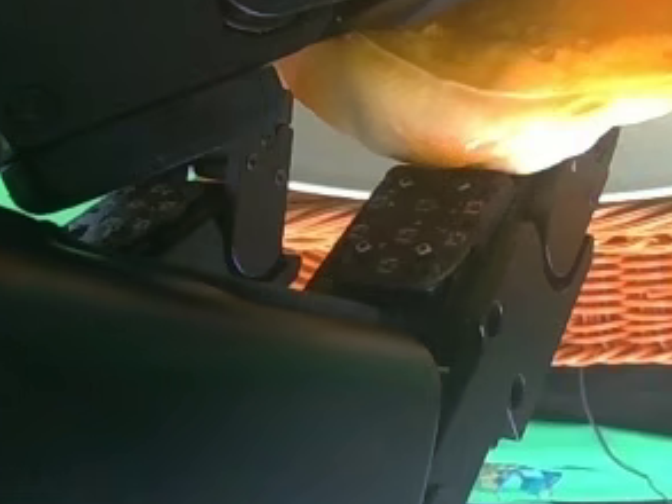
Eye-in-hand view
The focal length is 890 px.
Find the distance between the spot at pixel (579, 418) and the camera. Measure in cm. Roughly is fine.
85 cm
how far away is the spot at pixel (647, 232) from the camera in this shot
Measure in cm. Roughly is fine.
22 cm
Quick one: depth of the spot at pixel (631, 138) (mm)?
179 mm
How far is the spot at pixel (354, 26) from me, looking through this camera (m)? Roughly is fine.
0.09 m
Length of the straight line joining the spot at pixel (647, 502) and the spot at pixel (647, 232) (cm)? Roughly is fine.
100 cm
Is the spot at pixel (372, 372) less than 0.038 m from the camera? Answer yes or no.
No
